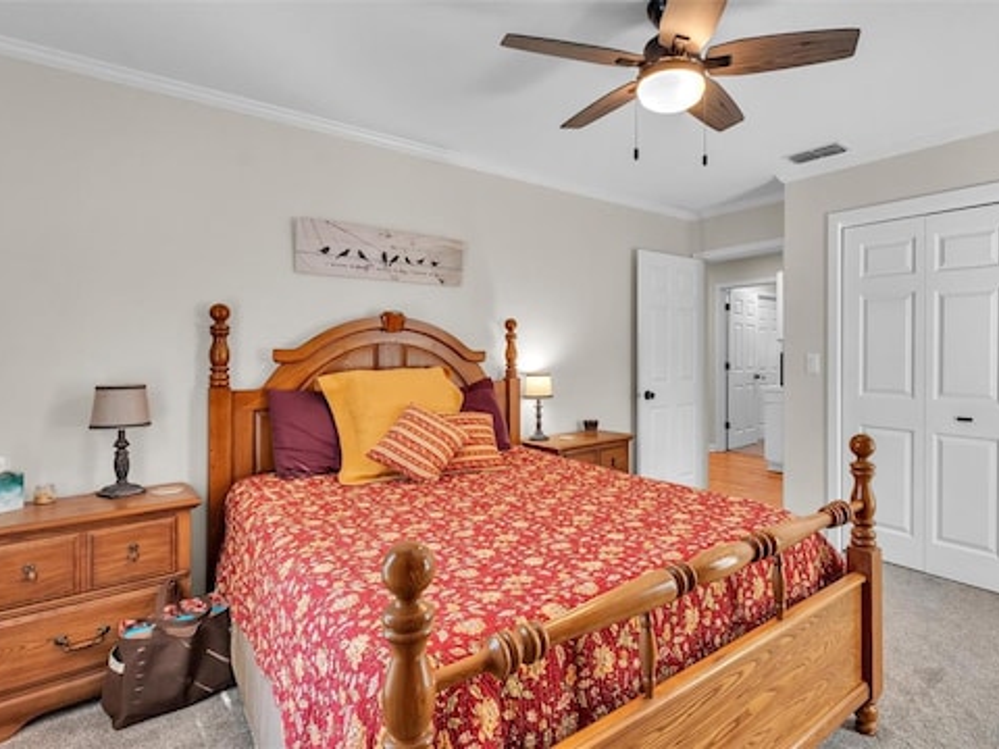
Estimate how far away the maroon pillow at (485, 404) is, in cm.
321.5
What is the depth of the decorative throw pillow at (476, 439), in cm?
280.9
